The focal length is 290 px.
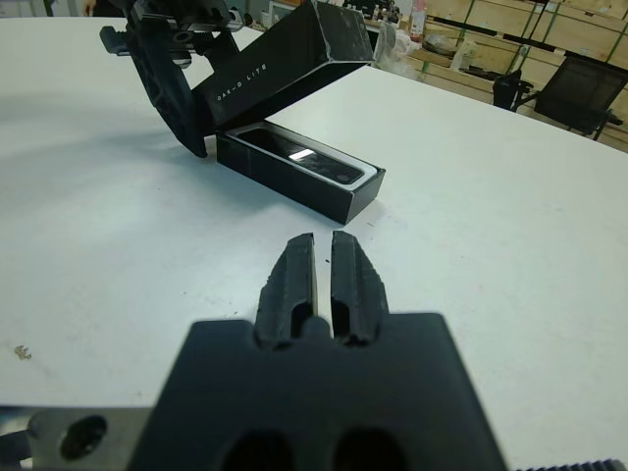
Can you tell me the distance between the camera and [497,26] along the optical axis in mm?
2538

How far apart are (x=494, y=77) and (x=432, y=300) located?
322.6cm

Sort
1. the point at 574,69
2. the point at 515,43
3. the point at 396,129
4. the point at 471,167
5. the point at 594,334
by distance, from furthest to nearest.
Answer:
the point at 515,43
the point at 574,69
the point at 396,129
the point at 471,167
the point at 594,334

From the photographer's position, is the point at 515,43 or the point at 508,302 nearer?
the point at 508,302

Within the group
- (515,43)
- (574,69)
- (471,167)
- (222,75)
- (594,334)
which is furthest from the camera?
(515,43)

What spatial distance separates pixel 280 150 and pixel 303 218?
2.02 inches

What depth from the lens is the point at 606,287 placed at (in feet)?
0.583

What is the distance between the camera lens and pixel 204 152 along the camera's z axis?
20.2 cm

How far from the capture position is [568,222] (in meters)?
0.238

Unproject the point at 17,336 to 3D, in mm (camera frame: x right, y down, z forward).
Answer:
(-100, 28, 91)

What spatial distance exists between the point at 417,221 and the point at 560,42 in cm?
323.9

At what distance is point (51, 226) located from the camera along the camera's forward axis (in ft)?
0.428

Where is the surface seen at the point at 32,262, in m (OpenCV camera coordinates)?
(-0.117, 0.004, 0.114)

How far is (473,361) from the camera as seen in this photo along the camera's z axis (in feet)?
0.391

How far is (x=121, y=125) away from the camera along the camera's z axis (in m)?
0.222

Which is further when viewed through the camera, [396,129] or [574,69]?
[574,69]

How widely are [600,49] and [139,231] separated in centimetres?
333.8

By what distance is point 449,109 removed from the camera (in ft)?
1.576

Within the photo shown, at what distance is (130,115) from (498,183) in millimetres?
330

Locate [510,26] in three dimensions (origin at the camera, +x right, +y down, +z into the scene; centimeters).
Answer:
(161.8, -196.1, 247.0)

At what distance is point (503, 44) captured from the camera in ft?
8.354

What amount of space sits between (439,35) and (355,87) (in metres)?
3.130

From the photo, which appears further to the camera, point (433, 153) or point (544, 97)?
point (544, 97)
